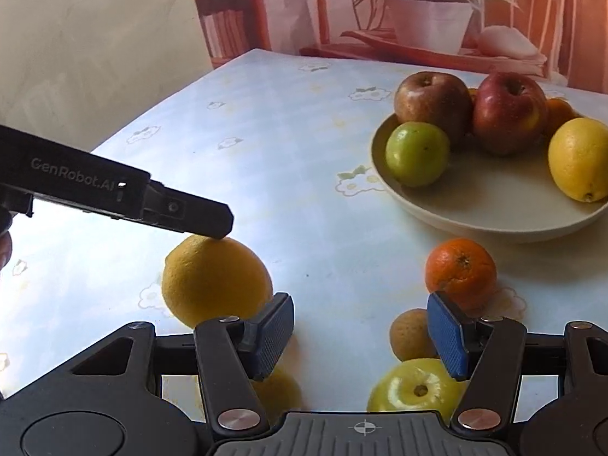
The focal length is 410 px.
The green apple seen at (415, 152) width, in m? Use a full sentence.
From the image, the width of the green apple seen at (415, 152) is estimated at 0.046 metres.
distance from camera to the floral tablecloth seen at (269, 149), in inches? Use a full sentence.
Relative to the camera, the floral tablecloth seen at (269, 149) sits at a depth of 14.8 inches.
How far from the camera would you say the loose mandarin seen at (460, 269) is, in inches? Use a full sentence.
The loose mandarin seen at (460, 269) sits 7.9 inches from the camera.
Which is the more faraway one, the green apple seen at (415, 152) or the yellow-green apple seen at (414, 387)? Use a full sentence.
Of the green apple seen at (415, 152) and the yellow-green apple seen at (414, 387), the more distant from the viewpoint is the green apple.
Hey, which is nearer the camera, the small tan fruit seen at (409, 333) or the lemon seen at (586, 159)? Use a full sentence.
Measured from the camera, the closer of the small tan fruit seen at (409, 333) and the lemon seen at (586, 159) is the small tan fruit.
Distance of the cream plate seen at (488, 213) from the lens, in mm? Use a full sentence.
In this image, the depth of the cream plate seen at (488, 213) is roughly 265 millimetres.
